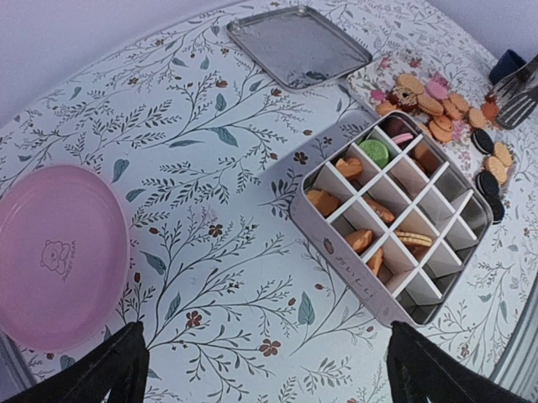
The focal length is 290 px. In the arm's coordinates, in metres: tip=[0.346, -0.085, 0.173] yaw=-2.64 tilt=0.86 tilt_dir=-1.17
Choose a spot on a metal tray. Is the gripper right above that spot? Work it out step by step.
Metal tray: at (301, 49)
Spot straight below the gripper: (246, 325)
Gap right in the image ~ 0.074 m
Gap up in the image ~ 0.386 m
Image right, in the arm's axes = (cos(yaw), sin(yaw)) = (cos(-2.64), sin(-2.64)) = (-0.877, -0.481)
Image up, in the arm's axes = (-sin(yaw), cos(yaw)) = (0.481, -0.877)
Move = gap right * image right + gap up * image up = 0.074 * (-0.877, -0.481) + 0.386 * (0.481, -0.877) = (0.121, -0.374) m
New position = tip + move = (0.346, -0.085) + (0.121, -0.374) = (0.467, -0.459) m
Length of the move = sqrt(0.121**2 + (-0.374)**2) = 0.393 m
Lined up (within 0.02 m)? 0.393 >= 0.02, so no
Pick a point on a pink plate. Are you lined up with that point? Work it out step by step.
Pink plate: at (64, 234)
Spot straight below the gripper: (246, 325)
Gap right in the image ~ -0.200 m
Gap up in the image ~ 0.076 m
Image right, in the arm's axes = (cos(yaw), sin(yaw)) = (cos(-2.64), sin(-2.64)) = (-0.877, -0.481)
Image up, in the arm's axes = (-sin(yaw), cos(yaw)) = (0.481, -0.877)
Move = gap right * image right + gap up * image up = -0.200 * (-0.877, -0.481) + 0.076 * (0.481, -0.877) = (0.212, 0.030) m
New position = tip + move = (0.346, -0.085) + (0.212, 0.030) = (0.558, -0.055) m
Length of the move = sqrt(0.212**2 + 0.030**2) = 0.214 m
Lined up (within 0.02 m)? 0.214 >= 0.02, so no
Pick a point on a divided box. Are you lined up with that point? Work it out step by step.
Divided box: at (435, 205)
Spot straight below the gripper: (246, 325)
Gap right in the image ~ 0.202 m
Gap up in the image ~ 0.115 m
Image right, in the arm's axes = (cos(yaw), sin(yaw)) = (cos(-2.64), sin(-2.64)) = (-0.877, -0.481)
Image up, in the arm's axes = (-sin(yaw), cos(yaw)) = (0.481, -0.877)
Move = gap right * image right + gap up * image up = 0.202 * (-0.877, -0.481) + 0.115 * (0.481, -0.877) = (-0.122, -0.198) m
New position = tip + move = (0.346, -0.085) + (-0.122, -0.198) = (0.224, -0.283) m
Length of the move = sqrt((-0.122)**2 + (-0.198)**2) = 0.233 m
Lined up (within 0.02 m)? 0.233 >= 0.02, so no
